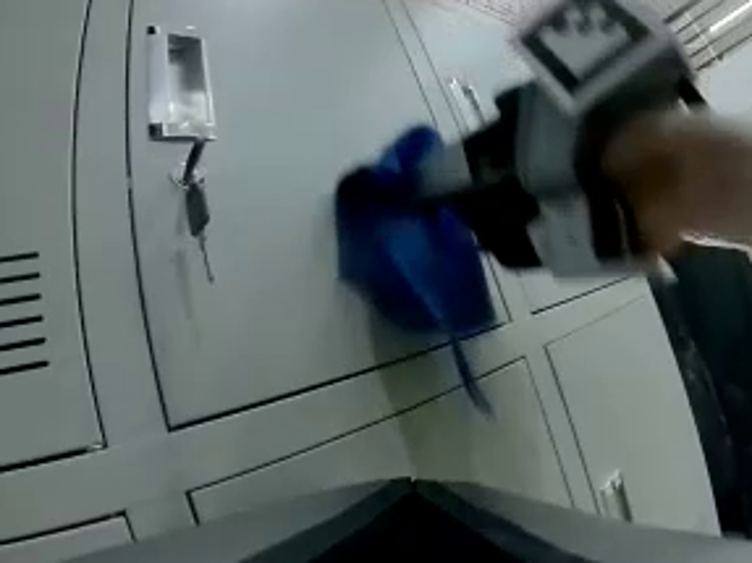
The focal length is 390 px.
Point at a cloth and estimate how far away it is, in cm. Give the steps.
Pixel: (407, 257)
Endpoints: (367, 298), (481, 258)
Span in pixels = sqrt((481 - 367)**2 + (298 - 258)**2) = 121 px
Physical span ~ 8.4 cm
Distance from the camera = focal length * physical span / span in pixels = 390 * 8.4 / 121 = 27.1 cm
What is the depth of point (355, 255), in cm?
25.5
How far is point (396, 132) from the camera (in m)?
0.327
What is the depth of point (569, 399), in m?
0.338
